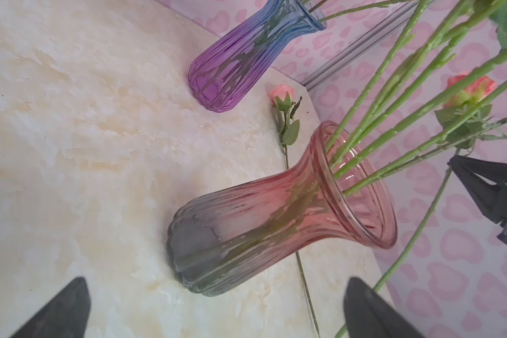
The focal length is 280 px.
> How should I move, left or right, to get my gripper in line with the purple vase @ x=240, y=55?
right
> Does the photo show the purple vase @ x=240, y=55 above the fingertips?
yep
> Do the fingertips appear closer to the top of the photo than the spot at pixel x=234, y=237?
nope
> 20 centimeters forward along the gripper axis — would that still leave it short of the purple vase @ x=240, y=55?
yep
